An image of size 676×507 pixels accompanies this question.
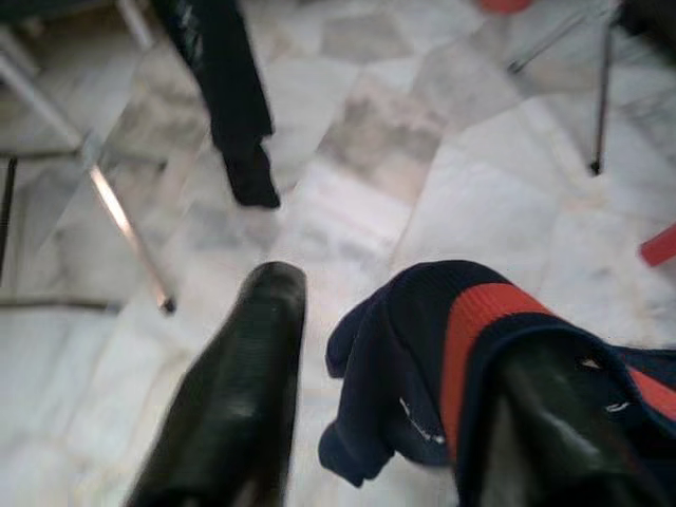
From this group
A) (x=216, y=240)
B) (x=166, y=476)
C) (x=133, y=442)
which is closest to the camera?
(x=166, y=476)

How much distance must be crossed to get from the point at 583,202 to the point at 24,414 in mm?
1319

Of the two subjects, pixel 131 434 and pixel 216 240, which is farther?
pixel 216 240

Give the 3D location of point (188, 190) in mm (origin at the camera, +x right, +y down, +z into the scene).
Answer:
(-403, -162, 1114)

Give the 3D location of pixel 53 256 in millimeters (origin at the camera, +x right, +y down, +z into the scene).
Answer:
(-714, 9, 1045)

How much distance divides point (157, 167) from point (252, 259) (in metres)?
0.408

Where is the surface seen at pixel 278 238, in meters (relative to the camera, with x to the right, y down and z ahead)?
(-0.154, -0.034, 1.023)

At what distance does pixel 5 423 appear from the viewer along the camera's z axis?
876 mm

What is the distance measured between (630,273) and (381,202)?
1.866 feet

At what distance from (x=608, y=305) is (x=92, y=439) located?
109.6 cm

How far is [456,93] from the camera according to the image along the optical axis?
1204 millimetres

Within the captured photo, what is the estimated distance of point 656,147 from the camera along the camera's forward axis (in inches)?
41.92

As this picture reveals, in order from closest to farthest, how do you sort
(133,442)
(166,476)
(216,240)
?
(166,476), (133,442), (216,240)

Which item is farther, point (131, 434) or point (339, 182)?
point (339, 182)

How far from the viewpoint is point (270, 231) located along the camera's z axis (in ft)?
3.386

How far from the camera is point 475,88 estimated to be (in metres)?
1.207

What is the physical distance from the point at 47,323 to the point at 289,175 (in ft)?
2.176

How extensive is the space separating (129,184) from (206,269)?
1.207ft

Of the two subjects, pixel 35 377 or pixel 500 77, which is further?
pixel 500 77

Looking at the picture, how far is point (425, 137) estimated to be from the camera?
1.135m

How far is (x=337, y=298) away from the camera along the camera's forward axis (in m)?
0.941

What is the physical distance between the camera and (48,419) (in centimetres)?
87.2

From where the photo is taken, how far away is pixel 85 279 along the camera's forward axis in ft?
3.305
